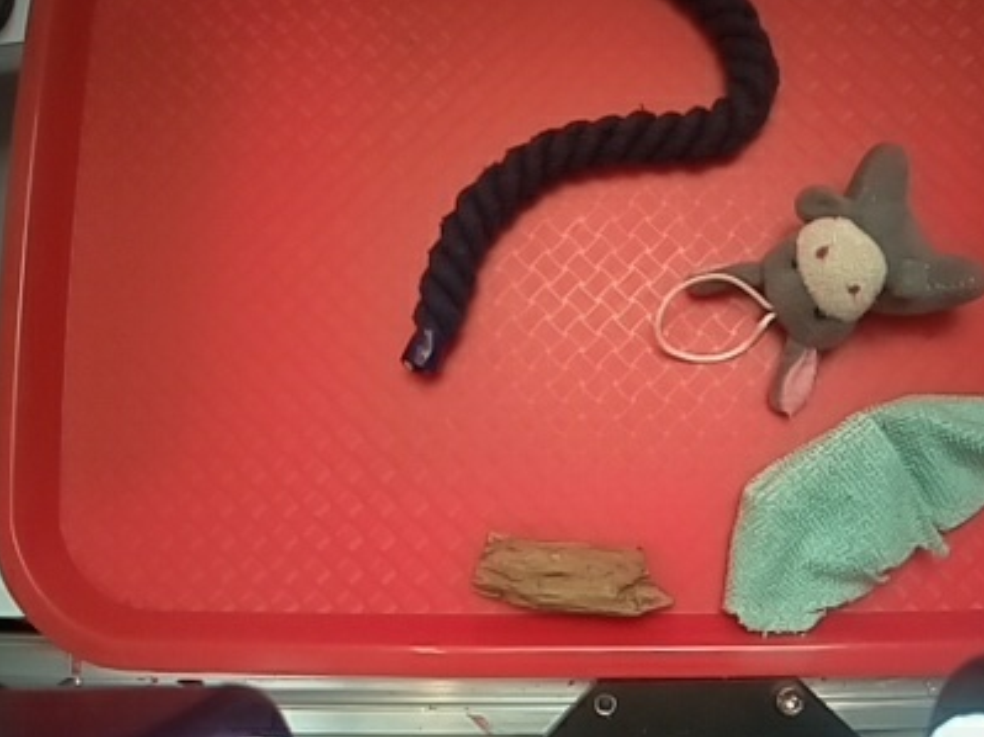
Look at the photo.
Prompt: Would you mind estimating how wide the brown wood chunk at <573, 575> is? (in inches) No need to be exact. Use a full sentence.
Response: From the image, the width of the brown wood chunk at <573, 575> is estimated at 1 inch.

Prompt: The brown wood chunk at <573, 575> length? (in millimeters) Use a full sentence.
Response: A ruler laid along the brown wood chunk at <573, 575> would read about 61 millimeters.

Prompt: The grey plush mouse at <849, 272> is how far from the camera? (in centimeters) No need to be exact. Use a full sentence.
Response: The estimated depth of the grey plush mouse at <849, 272> from the camera is 25 centimeters.

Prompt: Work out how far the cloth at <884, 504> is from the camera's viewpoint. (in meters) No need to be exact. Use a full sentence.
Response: The distance between the lens and the cloth at <884, 504> is 0.26 meters.

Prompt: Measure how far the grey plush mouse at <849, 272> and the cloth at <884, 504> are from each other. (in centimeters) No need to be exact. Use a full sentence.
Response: The distance of the grey plush mouse at <849, 272> from the cloth at <884, 504> is about 7 centimeters.

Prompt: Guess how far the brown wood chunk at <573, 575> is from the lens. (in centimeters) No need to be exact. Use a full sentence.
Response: The distance from the camera to the brown wood chunk at <573, 575> is 27 centimeters.

